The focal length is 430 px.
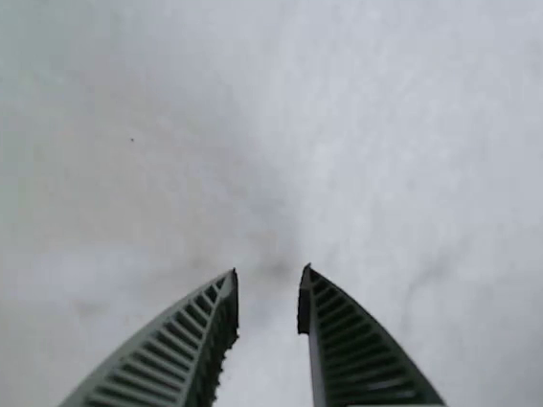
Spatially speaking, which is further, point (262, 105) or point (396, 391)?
point (262, 105)

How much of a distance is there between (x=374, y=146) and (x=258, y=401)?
0.088 metres

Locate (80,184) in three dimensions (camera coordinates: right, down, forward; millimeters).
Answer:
(-56, -6, 128)

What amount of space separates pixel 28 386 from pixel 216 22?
12.6cm

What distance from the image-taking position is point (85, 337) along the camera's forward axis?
13.4 centimetres

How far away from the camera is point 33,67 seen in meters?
0.123

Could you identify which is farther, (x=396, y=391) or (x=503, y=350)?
(x=503, y=350)

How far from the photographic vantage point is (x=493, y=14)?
4.90 inches

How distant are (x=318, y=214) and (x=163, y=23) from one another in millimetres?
71

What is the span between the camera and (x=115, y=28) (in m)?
0.122

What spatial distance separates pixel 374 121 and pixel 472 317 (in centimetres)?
6.8

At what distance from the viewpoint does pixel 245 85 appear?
125mm

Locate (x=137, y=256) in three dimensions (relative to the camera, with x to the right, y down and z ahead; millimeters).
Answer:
(-41, 16, 131)

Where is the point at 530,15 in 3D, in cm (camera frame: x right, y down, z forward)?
(7.3, -5.3, 12.5)

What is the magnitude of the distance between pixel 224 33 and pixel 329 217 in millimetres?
61

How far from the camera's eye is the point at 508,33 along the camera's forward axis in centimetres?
12.5

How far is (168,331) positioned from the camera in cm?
9.7

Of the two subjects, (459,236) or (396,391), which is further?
(459,236)

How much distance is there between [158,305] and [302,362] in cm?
4.9

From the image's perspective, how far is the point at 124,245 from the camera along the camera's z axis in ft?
0.428

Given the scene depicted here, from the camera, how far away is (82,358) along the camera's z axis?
135mm
